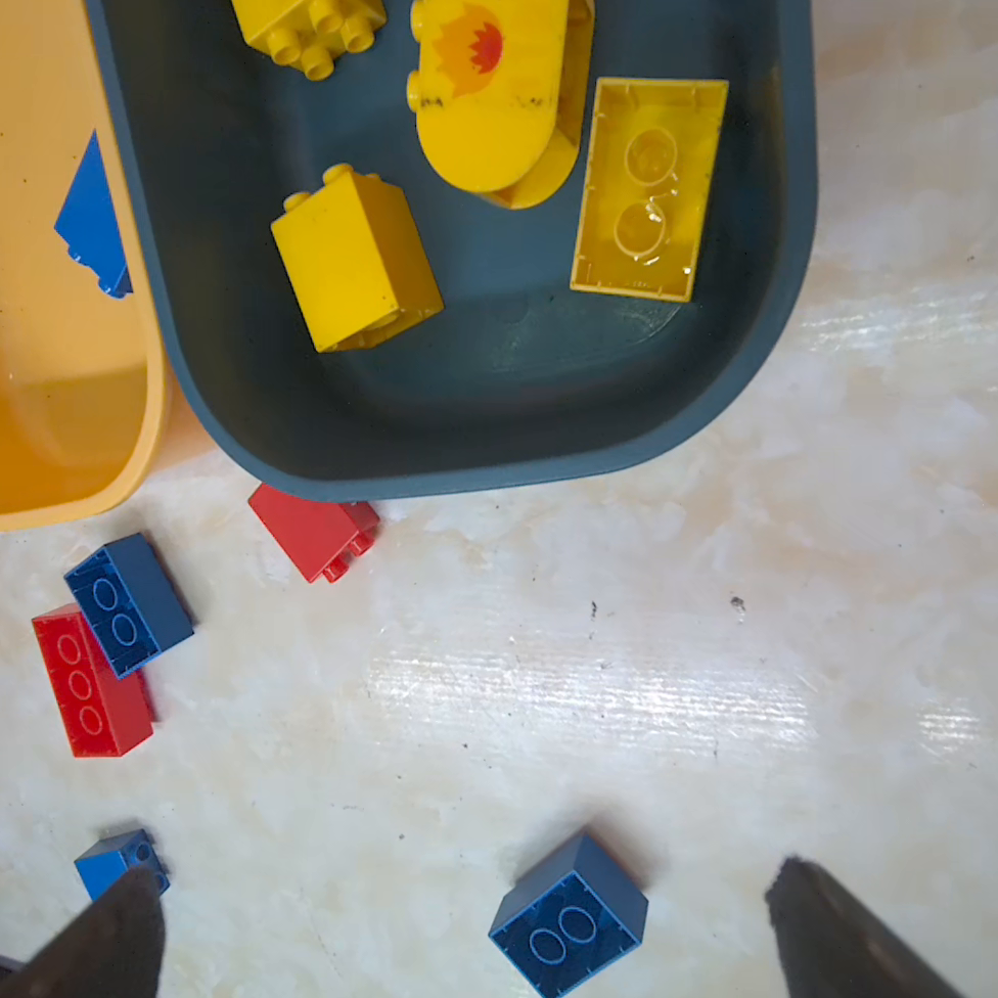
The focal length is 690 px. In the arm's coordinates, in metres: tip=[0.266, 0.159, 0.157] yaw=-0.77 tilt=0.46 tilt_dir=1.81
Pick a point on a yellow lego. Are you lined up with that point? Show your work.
Yellow lego: pixel (346, 230)
Spot straight below the gripper: (633, 579)
Error right in the picture ≈ -0.080 m
Error up in the picture ≈ 0.100 m
Picture right, in the arm's axes = (cos(yaw), sin(yaw)) = (cos(-0.77), sin(-0.77)) = (0.718, -0.696)
Picture up, in the arm's axes = (-sin(yaw), cos(yaw)) = (0.696, 0.718)
Move = error right · picture right + error up · picture up = -0.080 · (0.718, -0.696) + 0.100 · (0.696, 0.718) = (0.012, 0.127) m
New position = tip + move = (0.266, 0.159) + (0.012, 0.127) = (0.278, 0.286) m
Length of the move = √(0.012² + 0.127²) = 0.128 m
Lined up (within 0.02 m)? 0.128 ≥ 0.02, so no
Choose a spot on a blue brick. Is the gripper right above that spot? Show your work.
Blue brick: pixel (571, 916)
Spot straight below the gripper: (633, 579)
Error right in the picture ≈ -0.013 m
Error up in the picture ≈ -0.113 m
Picture right, in the arm's axes = (cos(yaw), sin(yaw)) = (cos(-0.77), sin(-0.77)) = (0.718, -0.696)
Picture up, in the arm's axes = (-sin(yaw), cos(yaw)) = (0.696, 0.718)
Move = error right · picture right + error up · picture up = -0.013 · (0.718, -0.696) + (-0.113) · (0.696, 0.718) = (-0.088, -0.072) m
New position = tip + move = (0.266, 0.159) + (-0.088, -0.072) = (0.178, 0.087) m
Length of the move = √((-0.088)² + (-0.072)²) = 0.114 m
Lined up (within 0.02 m)? 0.114 ≥ 0.02, so no
